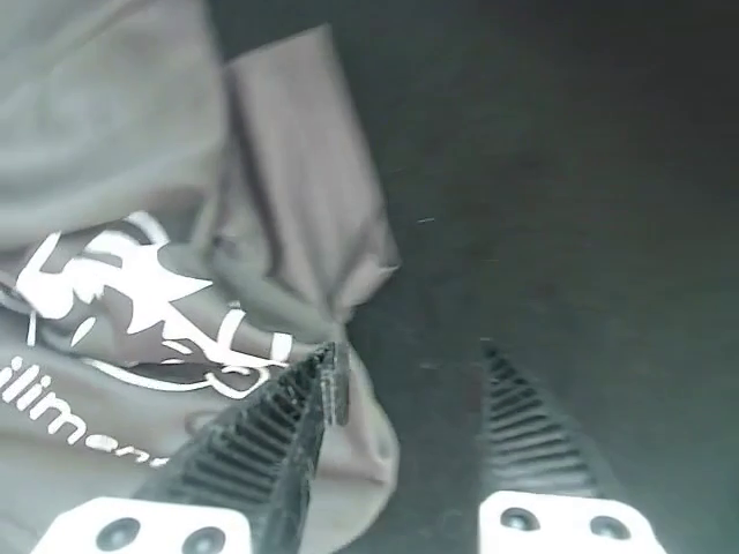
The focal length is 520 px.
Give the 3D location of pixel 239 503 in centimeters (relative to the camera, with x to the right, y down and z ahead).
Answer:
(-1.6, 3.0, 6.7)

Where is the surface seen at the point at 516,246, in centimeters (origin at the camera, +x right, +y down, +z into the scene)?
(6.7, -1.0, 22.8)

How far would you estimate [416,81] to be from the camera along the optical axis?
0.228m

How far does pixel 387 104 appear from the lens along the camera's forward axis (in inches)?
9.01

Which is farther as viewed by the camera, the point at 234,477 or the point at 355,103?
the point at 355,103

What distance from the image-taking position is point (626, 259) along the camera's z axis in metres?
0.226

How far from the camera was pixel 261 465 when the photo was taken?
7.3cm

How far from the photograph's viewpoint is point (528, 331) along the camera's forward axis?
230 mm

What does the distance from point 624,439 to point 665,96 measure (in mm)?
148

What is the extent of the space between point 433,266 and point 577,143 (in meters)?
0.081

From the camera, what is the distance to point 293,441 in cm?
7.8

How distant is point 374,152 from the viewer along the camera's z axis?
0.752 ft

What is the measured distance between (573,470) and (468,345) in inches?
6.38

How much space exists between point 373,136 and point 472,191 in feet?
0.162

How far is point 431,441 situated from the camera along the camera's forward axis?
0.234m

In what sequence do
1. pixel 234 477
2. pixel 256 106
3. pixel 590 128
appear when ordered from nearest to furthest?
1. pixel 234 477
2. pixel 256 106
3. pixel 590 128

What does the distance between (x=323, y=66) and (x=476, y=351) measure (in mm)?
141

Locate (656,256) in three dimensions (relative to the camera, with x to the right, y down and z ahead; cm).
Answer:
(12.5, -0.5, 22.6)

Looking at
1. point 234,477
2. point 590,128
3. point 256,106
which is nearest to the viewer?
point 234,477

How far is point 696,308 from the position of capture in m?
0.226

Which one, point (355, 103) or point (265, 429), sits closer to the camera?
point (265, 429)

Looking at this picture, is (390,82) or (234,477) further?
(390,82)

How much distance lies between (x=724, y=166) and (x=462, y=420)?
0.511 feet
